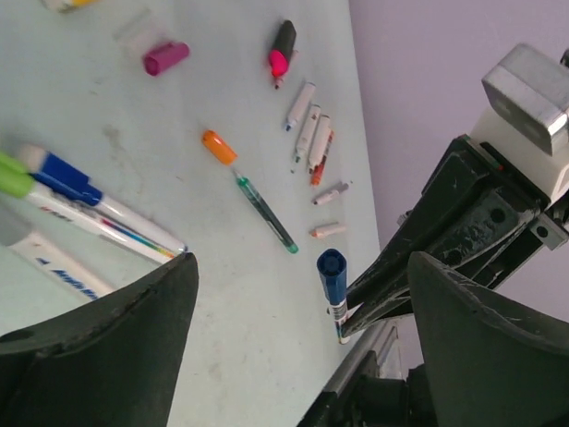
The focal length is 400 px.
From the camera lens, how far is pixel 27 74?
18.8cm

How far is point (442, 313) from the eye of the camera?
0.353 feet

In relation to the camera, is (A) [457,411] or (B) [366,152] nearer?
(A) [457,411]

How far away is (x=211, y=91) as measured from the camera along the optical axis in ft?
1.041

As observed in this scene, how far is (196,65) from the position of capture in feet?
0.993

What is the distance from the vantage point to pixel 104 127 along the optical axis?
0.732 ft

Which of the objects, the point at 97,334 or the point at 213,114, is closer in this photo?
the point at 97,334

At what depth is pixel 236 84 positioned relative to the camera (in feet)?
1.157

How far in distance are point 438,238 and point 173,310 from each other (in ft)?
0.513

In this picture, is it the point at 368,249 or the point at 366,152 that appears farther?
the point at 366,152

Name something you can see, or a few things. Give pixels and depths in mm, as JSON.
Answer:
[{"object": "thin green pen", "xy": [266, 213], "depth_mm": 367}, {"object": "orange cap", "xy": [217, 146], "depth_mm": 305}, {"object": "held pen", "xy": [332, 276], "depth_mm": 164}, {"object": "black highlighter", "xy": [283, 46], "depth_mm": 420}, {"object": "pink cap", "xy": [166, 56], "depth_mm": 259}]

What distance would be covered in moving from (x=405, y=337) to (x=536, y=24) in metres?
0.642

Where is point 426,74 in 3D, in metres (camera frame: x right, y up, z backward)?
(0.274, 0.269, -0.749)

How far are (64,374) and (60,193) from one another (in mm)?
139

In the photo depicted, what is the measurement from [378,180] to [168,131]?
0.603 metres

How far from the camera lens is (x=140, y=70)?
252 mm

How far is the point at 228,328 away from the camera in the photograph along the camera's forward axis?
0.997ft

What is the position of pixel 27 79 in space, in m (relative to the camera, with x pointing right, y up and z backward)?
(-0.117, 0.061, -0.187)
